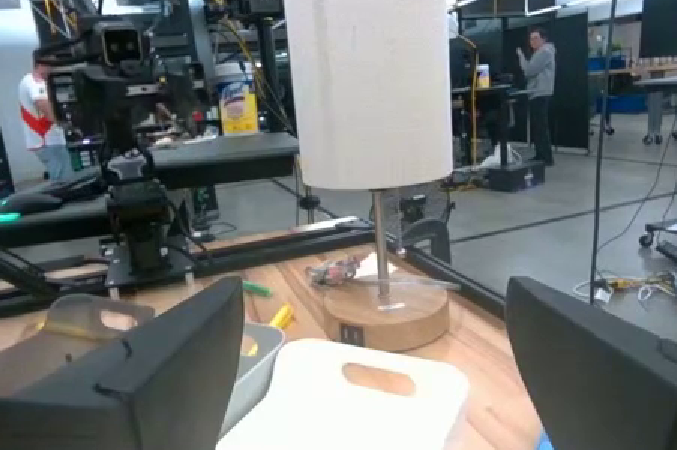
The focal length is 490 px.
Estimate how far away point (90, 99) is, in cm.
53.9
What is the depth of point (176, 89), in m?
0.58
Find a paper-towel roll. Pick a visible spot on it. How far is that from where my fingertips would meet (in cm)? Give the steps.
Where the fingertips would meet: at (378, 298), depth ≈ 10.9 cm
Paper-towel roll: at (368, 33), depth ≈ 39.5 cm
Forward = object depth - fingertip depth = 39.5 - 10.9 = 28.6 cm
Right of the fingertips ≈ 2.0 cm
Down from the fingertips ≈ -16.7 cm
Distance = √(forward² + right² + down²) = √(28.6² + 2.0² + (-16.7)²) = 33.2 cm
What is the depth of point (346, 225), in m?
0.91
